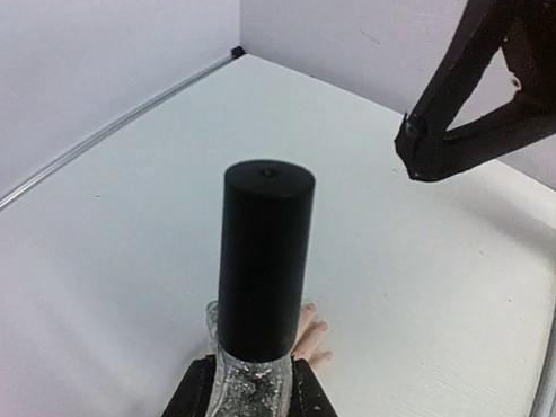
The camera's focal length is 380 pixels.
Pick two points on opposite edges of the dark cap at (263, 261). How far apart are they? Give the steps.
Physical size ≈ 1.5 cm
Endpoints: (221, 259), (304, 263)
Size in the image = √((304 − 221)² + (263 − 259)²) = 83 px
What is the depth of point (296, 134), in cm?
61.1
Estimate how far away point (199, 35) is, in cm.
73.6
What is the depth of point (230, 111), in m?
0.658
